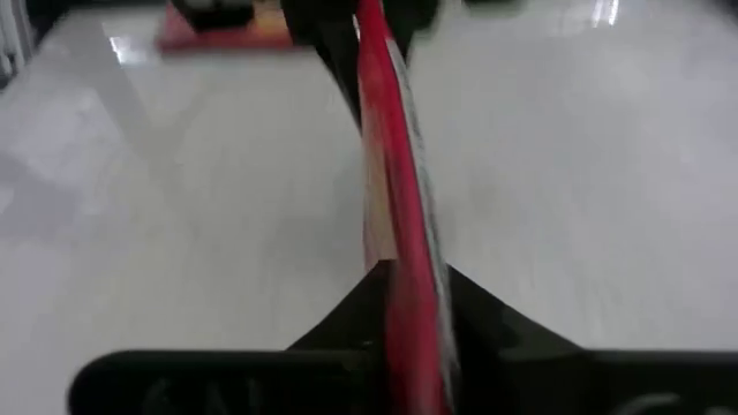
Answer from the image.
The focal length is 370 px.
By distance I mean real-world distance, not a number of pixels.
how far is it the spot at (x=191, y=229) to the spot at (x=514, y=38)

approx. 350 millimetres

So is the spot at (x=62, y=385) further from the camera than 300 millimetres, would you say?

nope

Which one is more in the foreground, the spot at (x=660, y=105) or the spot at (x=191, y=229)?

the spot at (x=191, y=229)

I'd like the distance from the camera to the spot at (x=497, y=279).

approx. 214 millimetres

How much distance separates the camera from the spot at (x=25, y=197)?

approx. 249 millimetres

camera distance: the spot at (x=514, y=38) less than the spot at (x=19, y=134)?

nope

